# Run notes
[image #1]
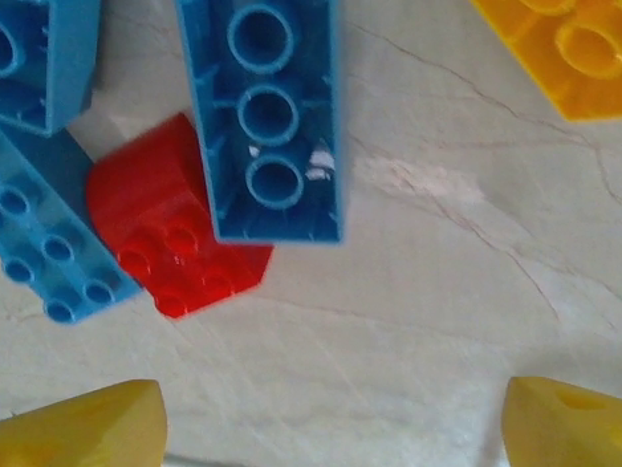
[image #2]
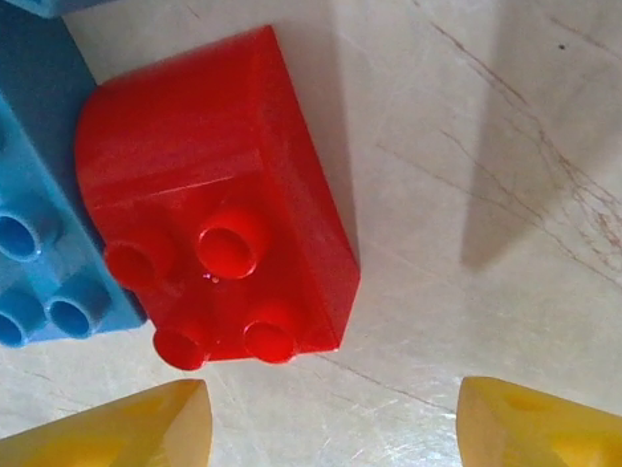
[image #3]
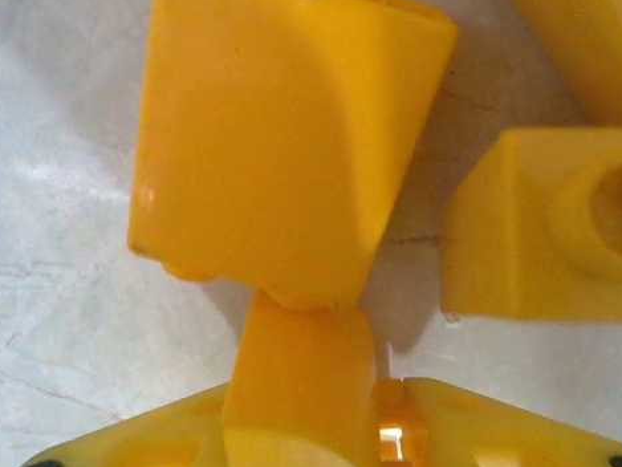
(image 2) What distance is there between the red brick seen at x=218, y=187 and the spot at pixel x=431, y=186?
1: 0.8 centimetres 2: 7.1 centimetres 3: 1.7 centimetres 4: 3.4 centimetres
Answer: 4
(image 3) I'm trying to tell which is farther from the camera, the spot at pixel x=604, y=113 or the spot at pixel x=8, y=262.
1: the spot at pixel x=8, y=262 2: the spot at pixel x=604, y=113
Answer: 1
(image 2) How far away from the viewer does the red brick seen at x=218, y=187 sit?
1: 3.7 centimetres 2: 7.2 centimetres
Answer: 2
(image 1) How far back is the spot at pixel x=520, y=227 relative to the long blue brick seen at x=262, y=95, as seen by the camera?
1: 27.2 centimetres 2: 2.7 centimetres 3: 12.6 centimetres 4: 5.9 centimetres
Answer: 2
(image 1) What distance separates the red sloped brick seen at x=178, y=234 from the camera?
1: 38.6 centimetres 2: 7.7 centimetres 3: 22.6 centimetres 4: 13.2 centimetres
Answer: 4
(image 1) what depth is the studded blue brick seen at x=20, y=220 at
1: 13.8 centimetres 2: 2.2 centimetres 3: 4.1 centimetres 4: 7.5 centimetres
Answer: 1
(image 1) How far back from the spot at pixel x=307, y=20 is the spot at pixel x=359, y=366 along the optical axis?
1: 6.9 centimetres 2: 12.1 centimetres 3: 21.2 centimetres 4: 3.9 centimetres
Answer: 1
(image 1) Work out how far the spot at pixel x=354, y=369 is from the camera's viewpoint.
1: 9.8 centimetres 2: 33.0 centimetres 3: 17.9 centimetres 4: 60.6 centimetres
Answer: 3
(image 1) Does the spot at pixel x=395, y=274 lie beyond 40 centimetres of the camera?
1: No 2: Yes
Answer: 1
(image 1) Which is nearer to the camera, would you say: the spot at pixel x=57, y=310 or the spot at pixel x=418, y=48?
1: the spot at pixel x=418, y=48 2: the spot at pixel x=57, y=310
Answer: 1
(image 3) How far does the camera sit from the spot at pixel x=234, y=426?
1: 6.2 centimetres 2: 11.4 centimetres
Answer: 1
